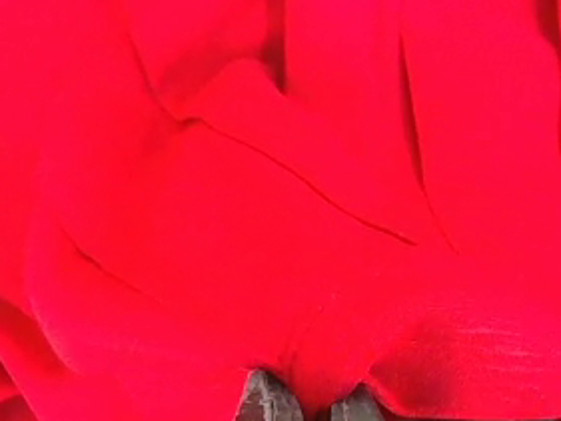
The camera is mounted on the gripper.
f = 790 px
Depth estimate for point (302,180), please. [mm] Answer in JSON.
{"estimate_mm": 251}
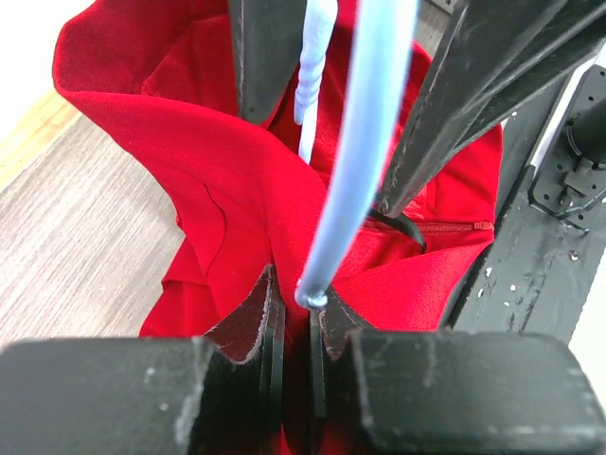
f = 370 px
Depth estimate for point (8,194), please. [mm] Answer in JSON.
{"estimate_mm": 344}
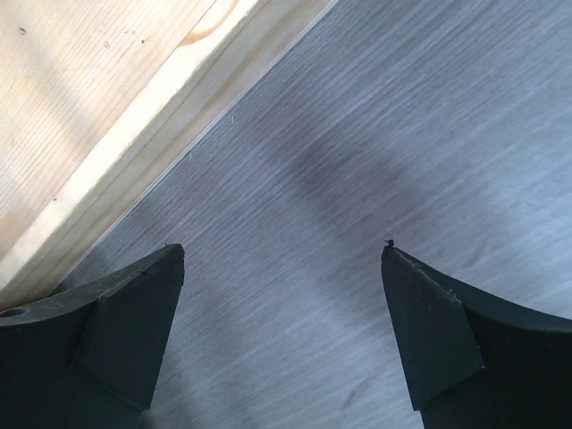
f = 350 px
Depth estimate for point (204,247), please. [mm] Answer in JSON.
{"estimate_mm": 236}
